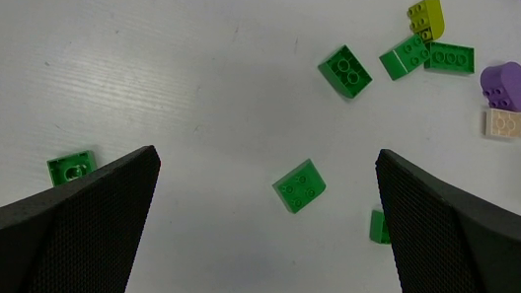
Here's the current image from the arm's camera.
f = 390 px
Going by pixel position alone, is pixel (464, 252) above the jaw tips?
No.
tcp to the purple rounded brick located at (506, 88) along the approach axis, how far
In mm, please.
223 millimeters ahead.
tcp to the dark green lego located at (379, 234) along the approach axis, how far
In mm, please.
73 millimeters ahead.
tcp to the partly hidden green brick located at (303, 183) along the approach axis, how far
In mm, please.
99 millimeters ahead.
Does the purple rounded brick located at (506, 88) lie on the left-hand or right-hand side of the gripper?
Right, as far as I can tell.
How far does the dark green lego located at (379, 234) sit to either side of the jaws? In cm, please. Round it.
Approximately 11 centimeters right.
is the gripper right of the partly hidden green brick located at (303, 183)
no
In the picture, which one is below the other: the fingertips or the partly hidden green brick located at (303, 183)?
In the picture, the partly hidden green brick located at (303, 183) is below the fingertips.
